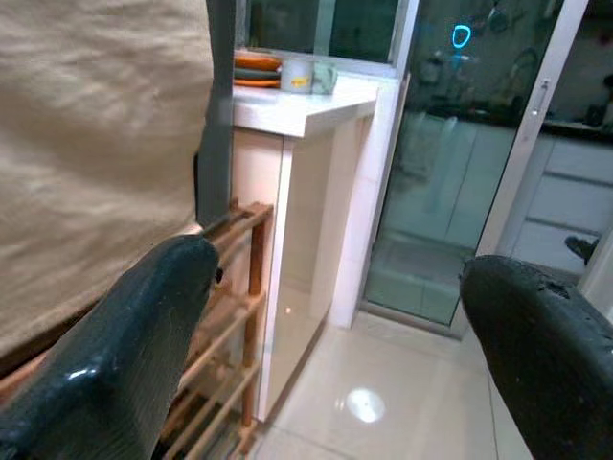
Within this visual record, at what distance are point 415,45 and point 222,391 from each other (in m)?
0.991

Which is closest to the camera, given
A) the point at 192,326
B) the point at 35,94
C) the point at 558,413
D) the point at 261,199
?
the point at 558,413

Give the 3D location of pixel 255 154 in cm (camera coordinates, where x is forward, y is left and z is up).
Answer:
(67.0, 8.1, 12.3)

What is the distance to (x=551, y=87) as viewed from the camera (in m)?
1.010

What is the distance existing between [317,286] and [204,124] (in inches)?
26.13

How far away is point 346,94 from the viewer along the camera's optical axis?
1.048m

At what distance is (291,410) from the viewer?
3.297ft

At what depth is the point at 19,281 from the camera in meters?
0.288

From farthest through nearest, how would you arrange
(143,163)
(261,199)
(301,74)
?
(301,74) → (261,199) → (143,163)

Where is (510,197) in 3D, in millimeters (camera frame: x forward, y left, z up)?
(1125, -611, 82)

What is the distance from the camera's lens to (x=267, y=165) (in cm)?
67.0

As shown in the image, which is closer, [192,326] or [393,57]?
[192,326]

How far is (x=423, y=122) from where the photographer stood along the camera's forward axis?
3.745 feet

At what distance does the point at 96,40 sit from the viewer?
11.52 inches

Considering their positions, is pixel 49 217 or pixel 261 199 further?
pixel 261 199

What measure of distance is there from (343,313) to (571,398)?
1.261 meters

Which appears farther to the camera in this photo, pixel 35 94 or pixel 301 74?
pixel 301 74

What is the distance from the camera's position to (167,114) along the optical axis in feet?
1.246

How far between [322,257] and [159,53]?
28.09 inches

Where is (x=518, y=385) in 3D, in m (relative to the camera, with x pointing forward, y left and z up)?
(0.079, -0.045, -0.033)

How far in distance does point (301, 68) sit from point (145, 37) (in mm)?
644

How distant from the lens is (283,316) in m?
0.832

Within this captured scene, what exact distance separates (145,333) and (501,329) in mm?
72
